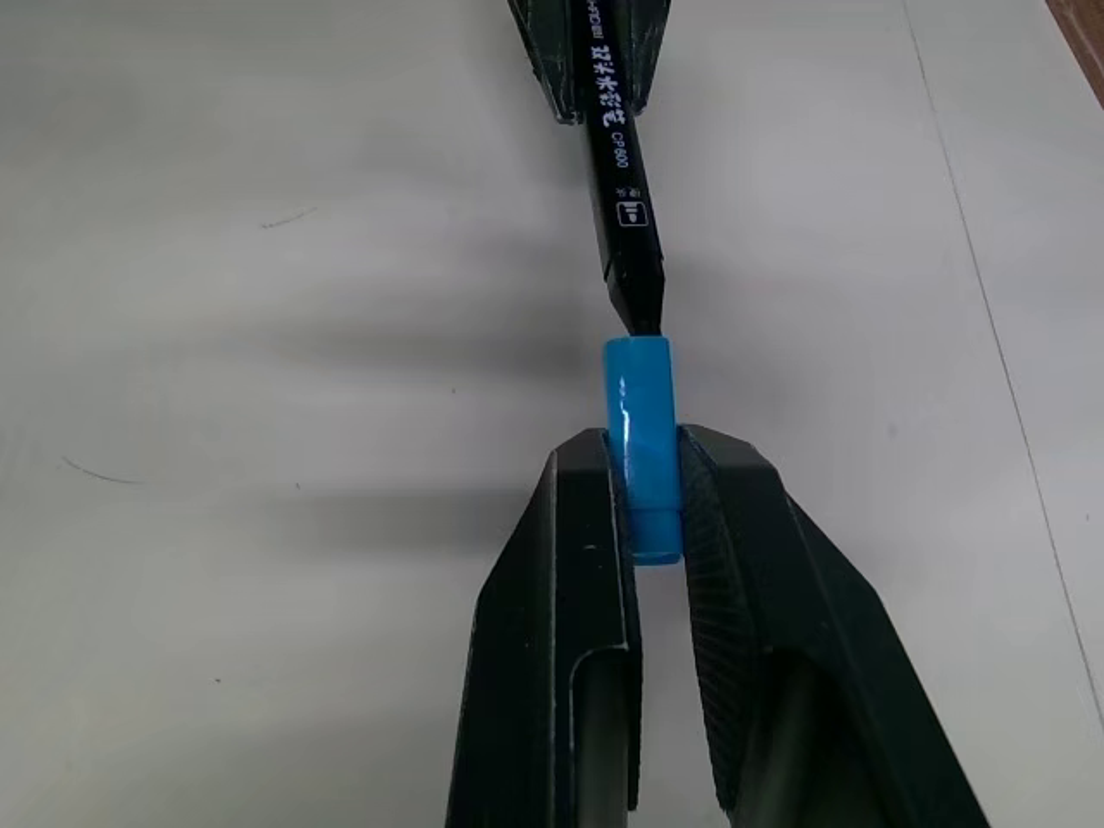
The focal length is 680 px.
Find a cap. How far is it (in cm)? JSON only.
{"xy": [635, 442], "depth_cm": 9.6}
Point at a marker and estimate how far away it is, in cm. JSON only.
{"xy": [609, 157], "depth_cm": 13.6}
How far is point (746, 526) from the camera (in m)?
0.069
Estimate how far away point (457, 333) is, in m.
0.174
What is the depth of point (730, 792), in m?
0.070
